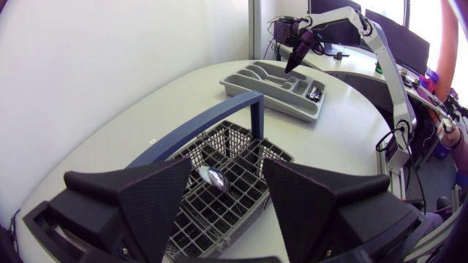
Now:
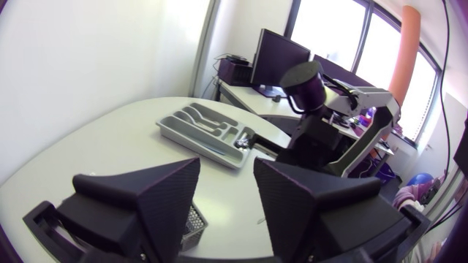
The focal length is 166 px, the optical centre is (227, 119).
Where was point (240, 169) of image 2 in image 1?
[316, 122]
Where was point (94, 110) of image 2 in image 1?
[152, 83]
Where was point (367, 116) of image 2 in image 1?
[426, 76]
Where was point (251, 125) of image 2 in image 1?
[319, 79]
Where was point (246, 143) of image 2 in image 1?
[317, 96]
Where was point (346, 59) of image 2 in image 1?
[396, 15]
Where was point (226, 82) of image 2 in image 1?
[284, 44]
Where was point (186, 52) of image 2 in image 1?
[238, 18]
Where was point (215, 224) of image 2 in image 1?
hidden
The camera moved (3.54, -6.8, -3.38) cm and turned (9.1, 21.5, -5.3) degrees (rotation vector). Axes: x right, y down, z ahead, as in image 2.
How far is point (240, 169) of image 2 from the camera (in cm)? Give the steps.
Same point in image 1: (316, 122)
Lens distortion: too large to triangulate
Estimated depth ≈ 56.1 cm
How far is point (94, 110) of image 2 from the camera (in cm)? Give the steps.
Same point in image 1: (152, 83)
Lens distortion: too large to triangulate
Estimated depth ≈ 57.5 cm
